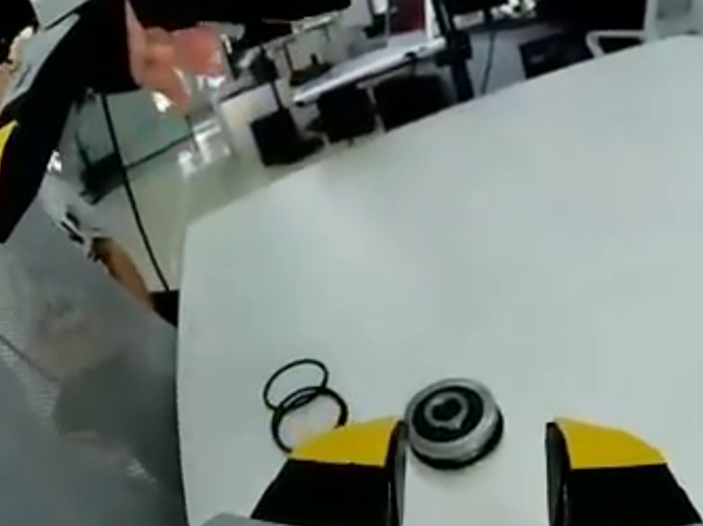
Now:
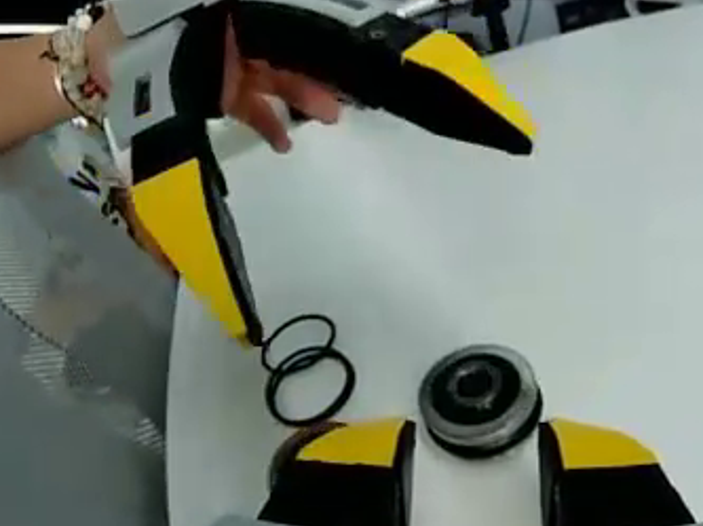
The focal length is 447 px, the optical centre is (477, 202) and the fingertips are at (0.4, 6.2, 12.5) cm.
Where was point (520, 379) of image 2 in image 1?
[483, 407]
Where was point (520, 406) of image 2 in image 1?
[484, 428]
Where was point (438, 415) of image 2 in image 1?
[417, 434]
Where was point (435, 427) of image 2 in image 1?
[416, 444]
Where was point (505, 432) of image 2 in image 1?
[473, 447]
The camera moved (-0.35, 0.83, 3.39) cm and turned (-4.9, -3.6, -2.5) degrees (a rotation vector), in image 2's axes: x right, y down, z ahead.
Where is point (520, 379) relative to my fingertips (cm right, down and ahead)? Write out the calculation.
Same point in image 1: (483, 407)
Lens distortion: too large to triangulate
Estimated depth ≈ 14.3 cm
Right of the camera ≈ 1.4 cm
Down from the camera ≈ 6.0 cm
Offset = (right, down, depth) - fingertips = (1.4, 6.0, 14.3) - (0.4, 6.2, 12.5) = (1.0, -0.2, 1.8) cm
Would closing now pinch that exact spot? no
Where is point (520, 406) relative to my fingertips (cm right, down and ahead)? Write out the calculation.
Same point in image 1: (484, 428)
Lens distortion: too large to triangulate
Estimated depth ≈ 13.5 cm
Right of the camera ≈ 1.4 cm
Down from the camera ≈ 6.7 cm
Offset = (right, down, depth) - fingertips = (1.4, 6.7, 13.5) - (0.4, 6.2, 12.5) = (1.0, 0.5, 1.0) cm
Would closing now pinch that exact spot? maybe
